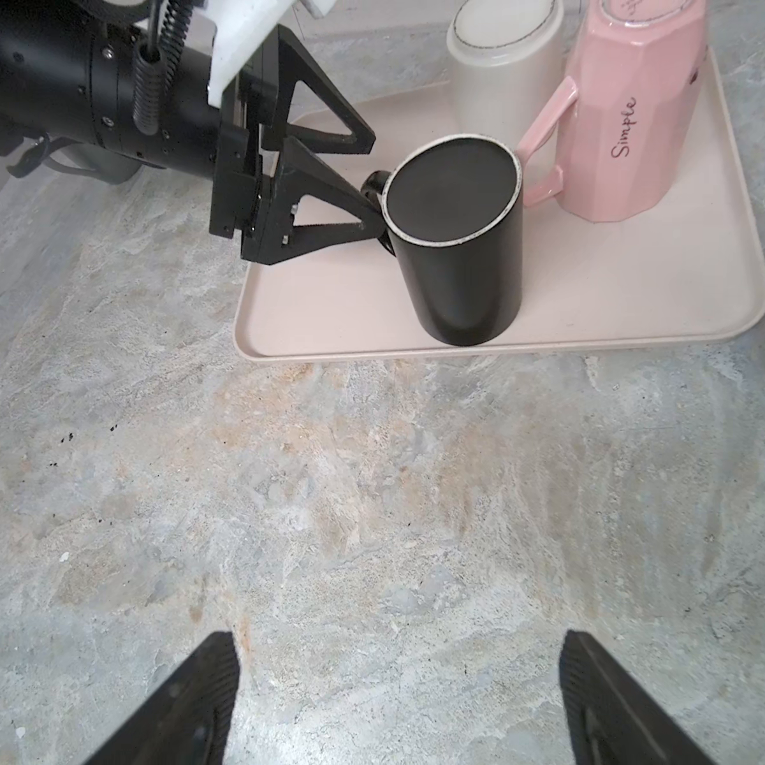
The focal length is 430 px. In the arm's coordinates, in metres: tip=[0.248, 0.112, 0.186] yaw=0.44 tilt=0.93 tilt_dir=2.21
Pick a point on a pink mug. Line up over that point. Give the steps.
Pink mug: pixel (618, 109)
Where the gripper would land: (478, 635)
Offset right in the image ≈ 0.112 m
Offset up in the image ≈ 0.266 m
Image right, in the arm's axes = (cos(yaw), sin(yaw)) = (cos(0.44), sin(0.44)) = (0.905, 0.426)
Image up, in the arm's axes = (-sin(yaw), cos(yaw)) = (-0.426, 0.905)
Move = offset right × image right + offset up × image up = 0.112 × (0.905, 0.426) + 0.266 × (-0.426, 0.905) = (-0.012, 0.288) m
Target = tip + move = (0.248, 0.112) + (-0.012, 0.288) = (0.236, 0.400) m
Length of the move = √((-0.012)² + 0.288²) = 0.288 m
Already lined up (within 0.02 m)? 0.288 ≥ 0.02, so no
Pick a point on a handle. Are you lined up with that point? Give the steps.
Handle: pixel (551, 184)
Where the gripper would land: (478, 635)
Offset right in the image ≈ 0.079 m
Offset up in the image ≈ 0.287 m
Image right, in the arm's axes = (cos(yaw), sin(yaw)) = (cos(0.44), sin(0.44)) = (0.905, 0.426)
Image up, in the arm's axes = (-sin(yaw), cos(yaw)) = (-0.426, 0.905)
Move = offset right × image right + offset up × image up = 0.079 × (0.905, 0.426) + 0.287 × (-0.426, 0.905) = (-0.051, 0.293) m
Target = tip + move = (0.248, 0.112) + (-0.051, 0.293) = (0.197, 0.405) m
Length of the move = √((-0.051)² + 0.293²) = 0.297 m
Lined up (within 0.02 m)? 0.297 ≥ 0.02, so no
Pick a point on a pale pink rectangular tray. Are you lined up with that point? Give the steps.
Pale pink rectangular tray: pixel (661, 277)
Where the gripper would land: (478, 635)
Offset right in the image ≈ 0.144 m
Offset up in the image ≈ 0.211 m
Image right, in the arm's axes = (cos(yaw), sin(yaw)) = (cos(0.44), sin(0.44)) = (0.905, 0.426)
Image up, in the arm's axes = (-sin(yaw), cos(yaw)) = (-0.426, 0.905)
Move = offset right × image right + offset up × image up = 0.144 × (0.905, 0.426) + 0.211 × (-0.426, 0.905) = (0.040, 0.252) m
Target = tip + move = (0.248, 0.112) + (0.040, 0.252) = (0.288, 0.364) m
Length of the move = √(0.040² + 0.252²) = 0.255 m
Lined up (within 0.02 m)? 0.255 ≥ 0.02, so no
